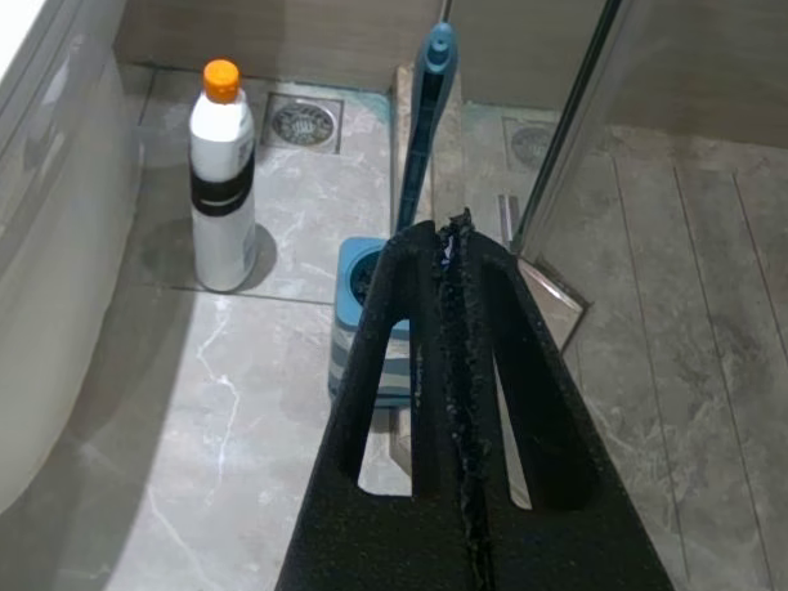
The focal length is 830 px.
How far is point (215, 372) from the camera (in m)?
0.86
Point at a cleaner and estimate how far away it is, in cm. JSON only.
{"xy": [222, 175], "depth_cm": 77.8}
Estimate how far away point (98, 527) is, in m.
0.75
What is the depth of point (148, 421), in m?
0.81
